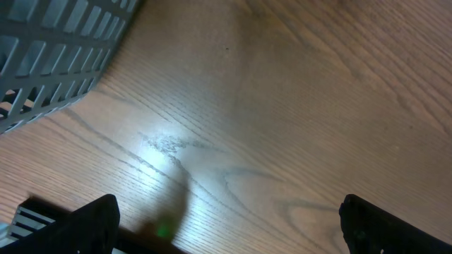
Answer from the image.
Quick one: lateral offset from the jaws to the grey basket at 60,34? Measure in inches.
left: 4.5 inches
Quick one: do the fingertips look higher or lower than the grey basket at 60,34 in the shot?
lower
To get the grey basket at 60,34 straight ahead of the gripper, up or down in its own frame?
up
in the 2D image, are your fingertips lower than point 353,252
no
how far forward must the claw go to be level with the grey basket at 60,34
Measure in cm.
~9.9 centimeters
